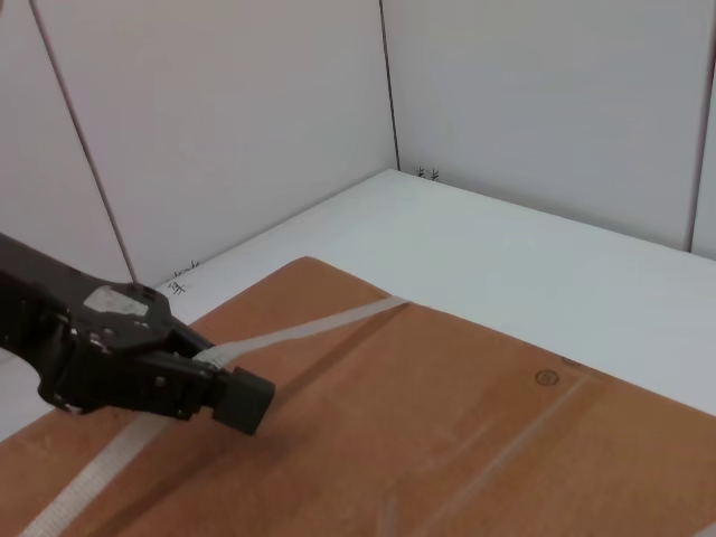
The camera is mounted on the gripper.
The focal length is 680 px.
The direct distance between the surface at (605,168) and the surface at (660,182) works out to 63 mm.
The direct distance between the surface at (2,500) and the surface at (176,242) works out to 358 mm.
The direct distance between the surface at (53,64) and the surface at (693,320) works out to 627 mm.
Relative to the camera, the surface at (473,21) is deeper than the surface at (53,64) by 148 mm.
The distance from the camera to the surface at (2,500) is 511 mm.
